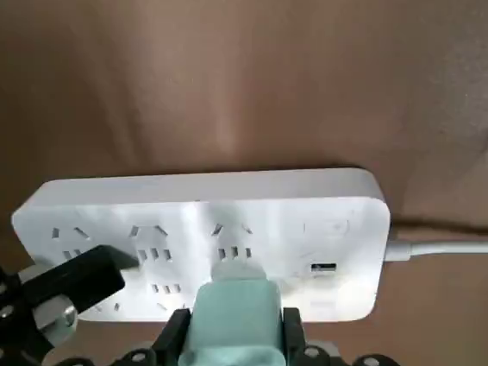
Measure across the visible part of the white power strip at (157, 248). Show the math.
Real size ~ 17.9 cm
Edge pixels: (28, 252), (385, 243)
Size in pixels = sqrt((385 - 28)**2 + (252 - 243)**2) = 357 px
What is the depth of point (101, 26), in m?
0.14
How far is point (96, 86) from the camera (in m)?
0.15
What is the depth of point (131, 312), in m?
0.20
